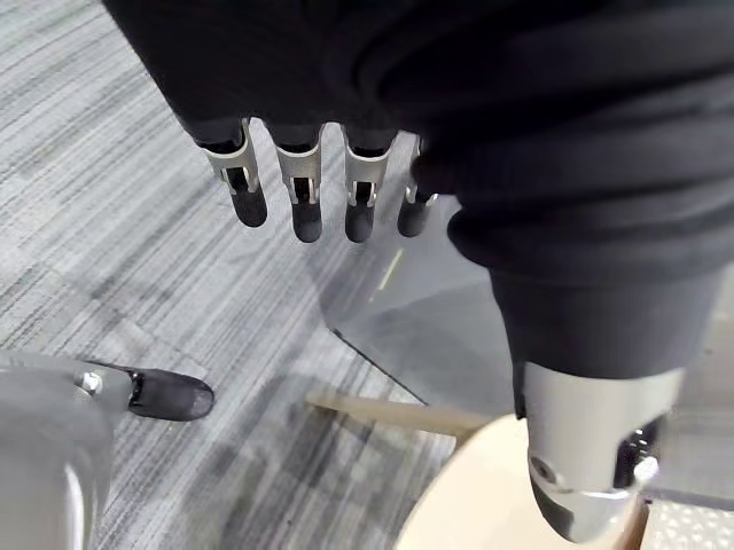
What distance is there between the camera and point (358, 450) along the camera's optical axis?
2.073 ft

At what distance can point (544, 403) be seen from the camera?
0.242 feet

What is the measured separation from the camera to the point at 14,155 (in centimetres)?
51.0

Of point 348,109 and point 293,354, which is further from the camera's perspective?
point 293,354

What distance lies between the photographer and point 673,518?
0.944 ft

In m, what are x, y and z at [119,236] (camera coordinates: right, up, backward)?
(-0.399, 0.075, -0.544)

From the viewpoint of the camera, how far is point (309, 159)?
137 mm

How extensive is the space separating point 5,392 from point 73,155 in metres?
0.502

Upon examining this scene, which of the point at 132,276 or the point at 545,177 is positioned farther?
the point at 132,276

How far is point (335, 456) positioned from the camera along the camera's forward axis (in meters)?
0.610

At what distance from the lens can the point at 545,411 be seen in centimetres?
7.5

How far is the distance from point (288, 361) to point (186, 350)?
0.527 ft

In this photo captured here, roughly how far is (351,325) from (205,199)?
1.130 ft

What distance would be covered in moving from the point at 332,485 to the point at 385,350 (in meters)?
0.249

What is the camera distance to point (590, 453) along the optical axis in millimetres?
75

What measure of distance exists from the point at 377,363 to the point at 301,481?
0.242 meters

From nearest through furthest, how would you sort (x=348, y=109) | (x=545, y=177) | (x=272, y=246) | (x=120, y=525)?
(x=545, y=177), (x=348, y=109), (x=120, y=525), (x=272, y=246)

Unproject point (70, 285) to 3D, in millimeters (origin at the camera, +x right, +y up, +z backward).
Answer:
(-438, -2, -499)

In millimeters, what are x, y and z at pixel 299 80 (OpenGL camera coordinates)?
(-13, 36, -61)

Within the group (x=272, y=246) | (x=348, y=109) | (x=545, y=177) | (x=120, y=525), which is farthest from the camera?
(x=272, y=246)

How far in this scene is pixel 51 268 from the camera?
0.494 meters

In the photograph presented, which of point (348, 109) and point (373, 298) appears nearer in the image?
point (348, 109)

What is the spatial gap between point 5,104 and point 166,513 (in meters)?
0.657
